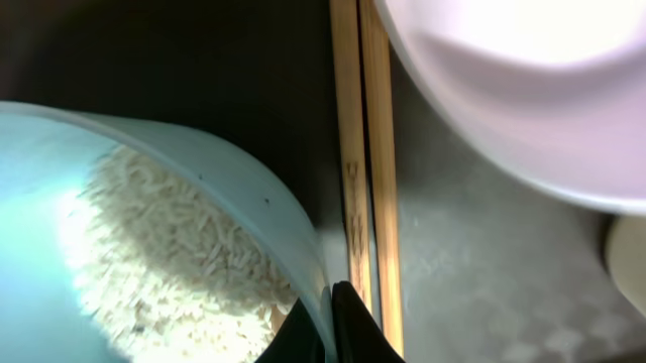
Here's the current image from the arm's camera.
### Q: distance between pixel x=400, y=161 and the light blue bowl at x=61, y=172? Reply in plain English.
Around 0.108 metres, point to point.

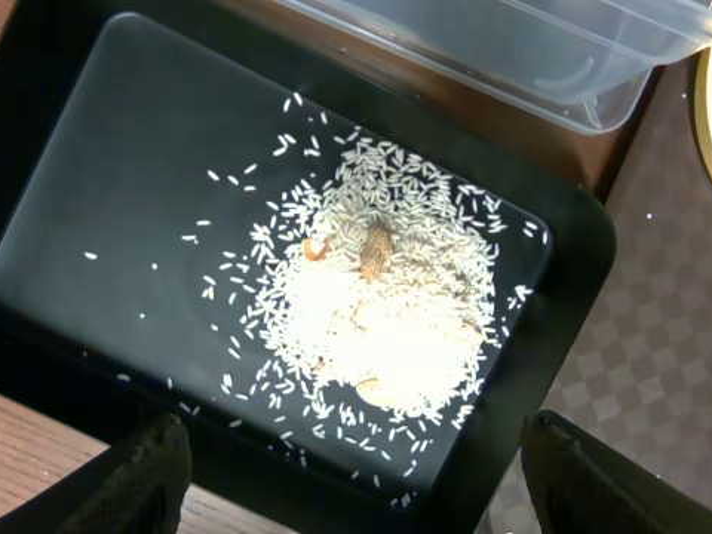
### Q: distance between pixel x=143, y=109 and the black tray at x=97, y=223? Reply in plain English.
Around 0.060 metres, point to point.

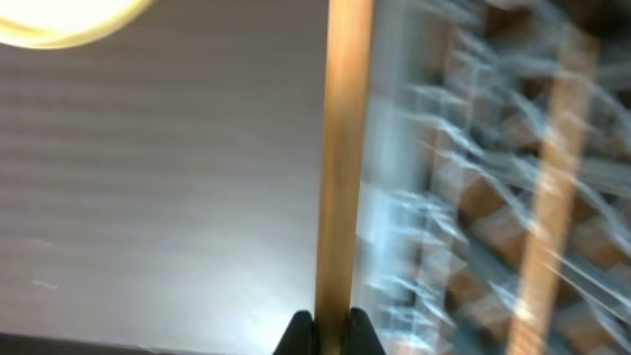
### Q: distance between pixel x=237, y=51 and pixel x=111, y=5? Reply in plain English.
Around 0.079 metres, point to point.

